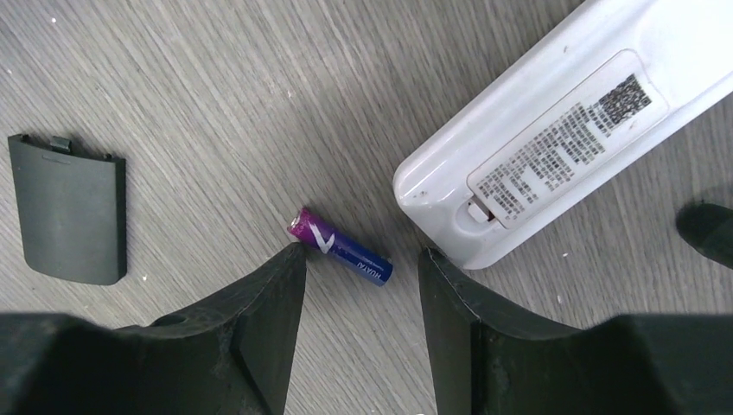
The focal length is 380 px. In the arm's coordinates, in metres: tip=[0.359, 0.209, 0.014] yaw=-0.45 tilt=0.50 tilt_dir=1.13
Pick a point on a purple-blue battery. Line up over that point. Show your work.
Purple-blue battery: at (309, 226)
Spot straight below the gripper: (360, 251)
Error right in the image ≈ -0.019 m
Error up in the image ≈ 0.013 m
Image right, in the arm's axes = (cos(yaw), sin(yaw)) = (cos(-0.45), sin(-0.45)) = (0.900, -0.435)
Image up, in the arm's axes = (-sin(yaw), cos(yaw)) = (0.435, 0.900)
Move = error right × image right + error up × image up = -0.019 × (0.900, -0.435) + 0.013 × (0.435, 0.900) = (-0.011, 0.020) m
New position = tip + move = (0.359, 0.209) + (-0.011, 0.020) = (0.348, 0.229) m
Distance to move = √((-0.011)² + 0.020²) = 0.023 m
Already lined up (within 0.02 m)? 0.023 ≥ 0.02, so no
